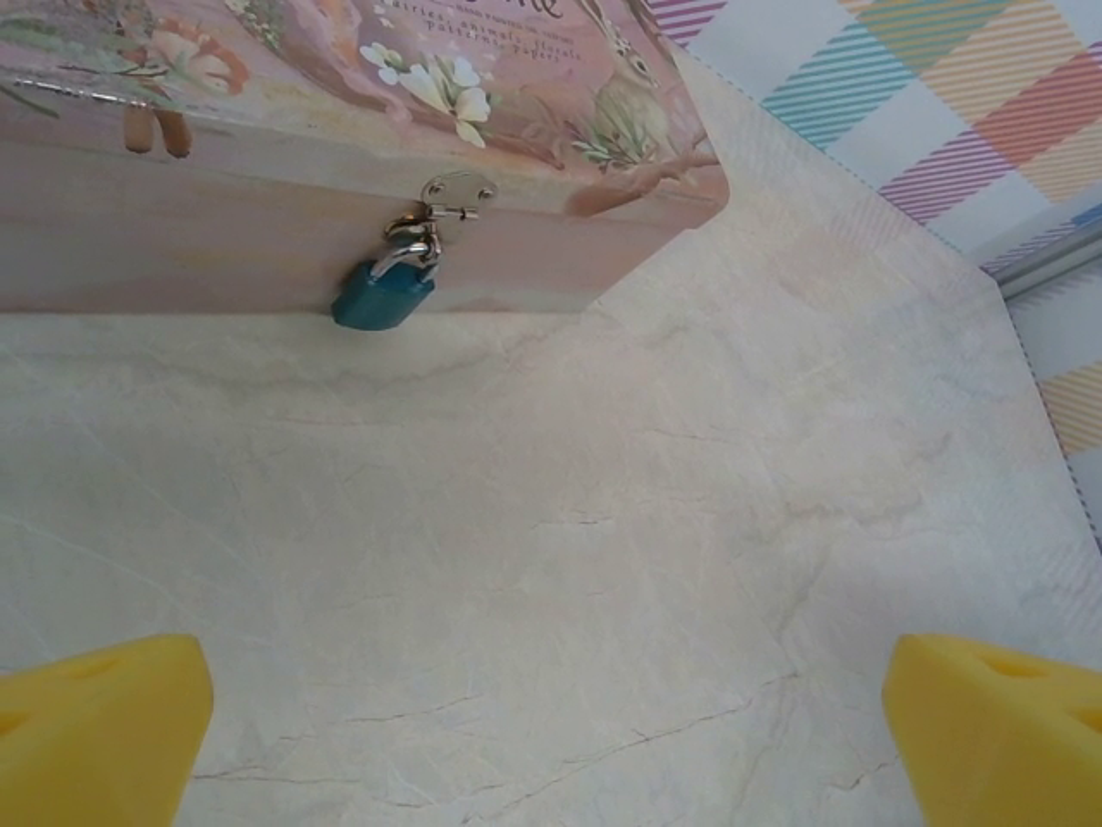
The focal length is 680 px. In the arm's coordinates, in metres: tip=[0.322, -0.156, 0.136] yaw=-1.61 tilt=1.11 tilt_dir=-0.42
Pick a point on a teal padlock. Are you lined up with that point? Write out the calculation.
Teal padlock: pixel (383, 293)
Spot straight below the gripper: (274, 735)
Gap right in the image ≈ -0.003 m
Gap up in the image ≈ 0.118 m
Image right, in the arm's axes = (cos(yaw), sin(yaw)) = (cos(-1.61), sin(-1.61)) = (-0.039, -0.999)
Image up, in the arm's axes = (-sin(yaw), cos(yaw)) = (0.999, -0.039)
Move = gap right × image right + gap up × image up = -0.003 × (-0.039, -0.999) + 0.118 × (0.999, -0.039) = (0.118, -0.002) m
Target = tip + move = (0.322, -0.156) + (0.118, -0.002) = (0.440, -0.158) m
Distance to move = √(0.118² + (-0.002)²) = 0.118 m
Lined up (within 0.02 m)? 0.118 ≥ 0.02, so no
